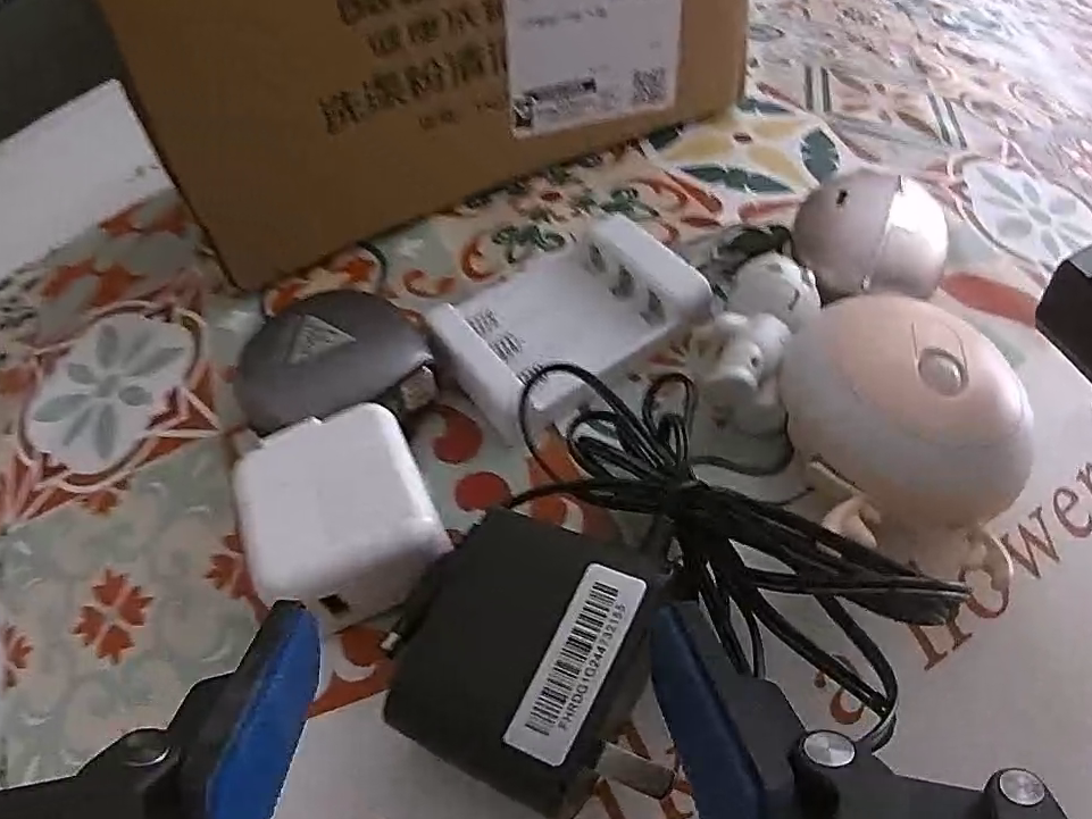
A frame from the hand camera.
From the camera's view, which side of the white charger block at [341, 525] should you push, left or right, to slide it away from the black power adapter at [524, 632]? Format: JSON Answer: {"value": "right"}
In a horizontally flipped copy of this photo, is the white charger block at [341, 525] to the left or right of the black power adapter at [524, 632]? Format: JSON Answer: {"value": "right"}
